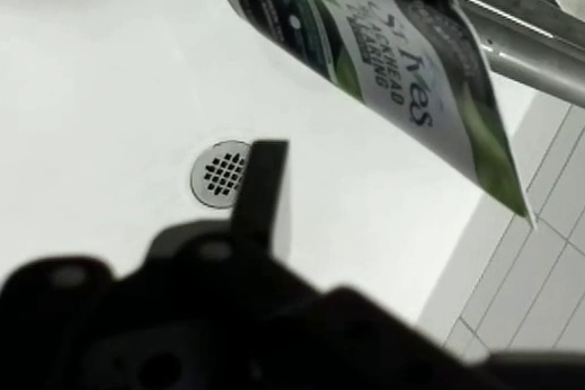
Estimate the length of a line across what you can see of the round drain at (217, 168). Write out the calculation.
Actual span: about 10.8 cm
Edges: (207, 205), (226, 141)
Apparent span = sqrt((226 - 207)^2 + (205 - 141)^2) = 67 px
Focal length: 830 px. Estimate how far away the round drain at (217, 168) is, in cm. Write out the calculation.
Depth = focal length * actual span / apparent span = 830 * 10.8 / 67 = 133.8 cm
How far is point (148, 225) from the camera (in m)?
1.26
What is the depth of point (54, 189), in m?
1.17
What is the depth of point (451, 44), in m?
0.22
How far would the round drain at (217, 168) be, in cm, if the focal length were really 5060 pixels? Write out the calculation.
Depth = focal length * actual span / apparent span = 5060 * 10.8 / 67 = 815.6 cm
